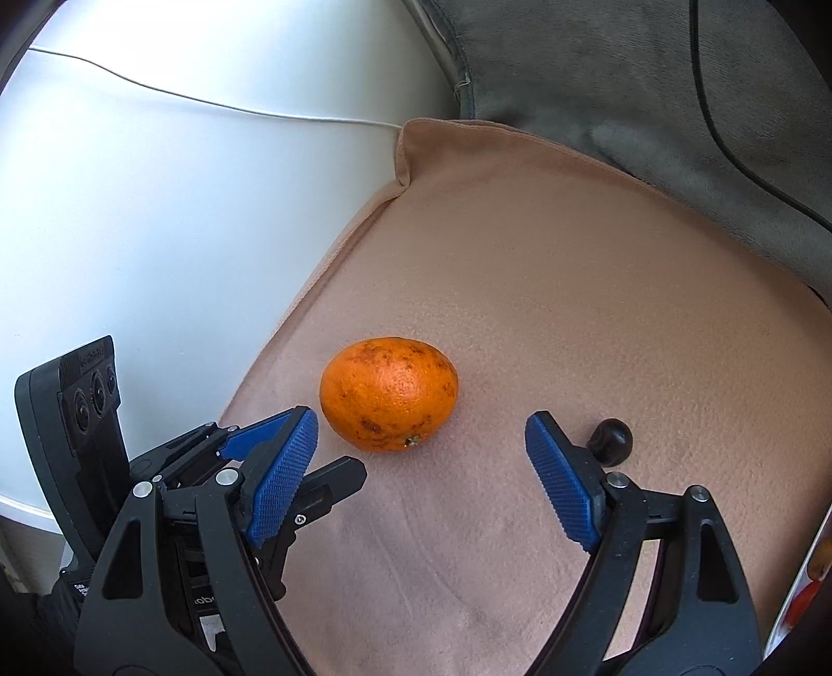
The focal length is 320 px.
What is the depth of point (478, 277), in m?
0.204
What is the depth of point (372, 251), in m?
0.252
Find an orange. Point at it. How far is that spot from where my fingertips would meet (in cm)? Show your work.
Where the fingertips would meet: pixel (418, 417), depth ~ 12.9 cm
Orange: pixel (388, 393), depth ~ 13.9 cm
Forward = object depth - fingertip depth = 13.9 - 12.9 = 1.0 cm
Right of the fingertips ~ -1.3 cm
Down from the fingertips ~ -0.8 cm
Total distance = sqrt(forward**2 + right**2 + down**2) = sqrt(1.0**2 + (-1.3)**2 + (-0.8)**2) = 1.8 cm
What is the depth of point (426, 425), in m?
0.150
